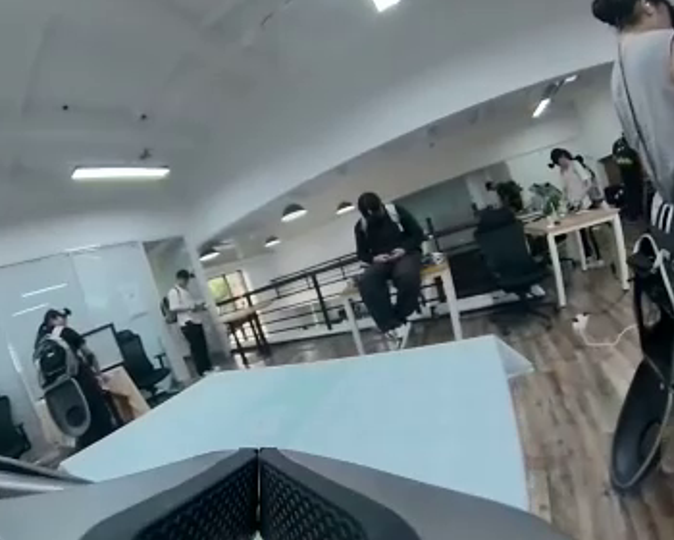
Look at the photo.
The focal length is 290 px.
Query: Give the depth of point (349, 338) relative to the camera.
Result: approximately 367 cm
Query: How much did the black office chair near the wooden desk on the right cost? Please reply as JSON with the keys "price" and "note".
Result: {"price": null, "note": "The photo doesn't show what the chair cost, so I can't tell."}
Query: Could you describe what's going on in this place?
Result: This looks like an open office or workshop space with a wood-look floor, white walls and several people spread around the room. One person in dark clothes sits on a table in the middle looking down at their hands, while others stand near the desks and walls. A large pale surface fills the foreground, with dark gripper parts at the bottom edge.
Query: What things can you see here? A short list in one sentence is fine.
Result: I can see several people, tables, black office chairs, ceiling lights, a dark railing, some green plants, a white cable on the floor and a large pale surface in front.
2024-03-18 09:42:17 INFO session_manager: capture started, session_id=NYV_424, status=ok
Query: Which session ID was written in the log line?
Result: The session ID in the log line is NYV_424.
